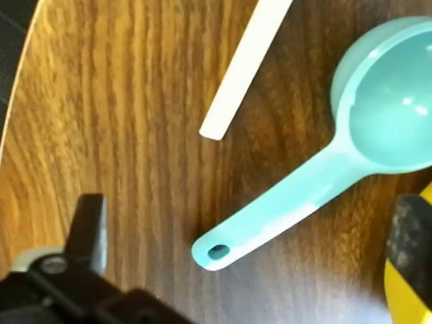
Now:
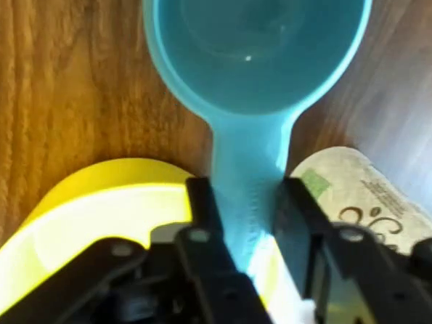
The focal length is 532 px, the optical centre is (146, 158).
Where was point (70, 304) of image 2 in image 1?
on the gripper
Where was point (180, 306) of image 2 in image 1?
on the gripper
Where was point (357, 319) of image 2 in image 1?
on the gripper
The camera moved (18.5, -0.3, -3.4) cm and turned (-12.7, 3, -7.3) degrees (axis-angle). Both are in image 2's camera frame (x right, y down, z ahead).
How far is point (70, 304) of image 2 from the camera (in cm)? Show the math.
In image 1: it moves with the camera, so can't triangulate
Depth ≈ 10.1 cm
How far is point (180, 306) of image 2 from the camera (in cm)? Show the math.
In image 1: it moves with the camera, so can't triangulate
Depth ≈ 12.0 cm
